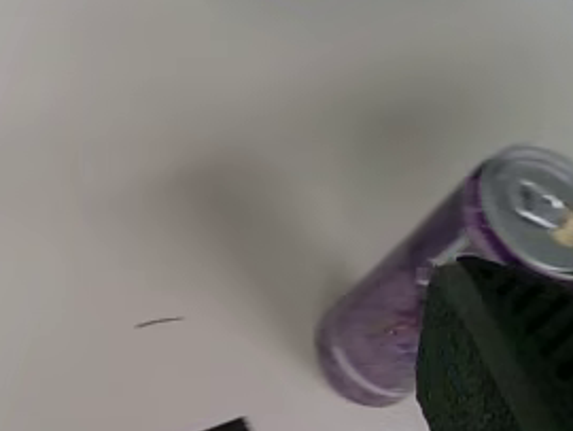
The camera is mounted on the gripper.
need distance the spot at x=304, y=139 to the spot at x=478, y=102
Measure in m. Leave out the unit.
0.133
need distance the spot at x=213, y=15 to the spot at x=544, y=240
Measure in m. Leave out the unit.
0.278
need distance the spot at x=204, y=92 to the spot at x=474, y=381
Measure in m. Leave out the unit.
0.388
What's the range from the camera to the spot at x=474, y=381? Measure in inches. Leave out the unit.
4.0
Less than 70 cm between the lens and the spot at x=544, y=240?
yes
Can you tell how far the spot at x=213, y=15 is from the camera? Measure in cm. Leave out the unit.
50.2
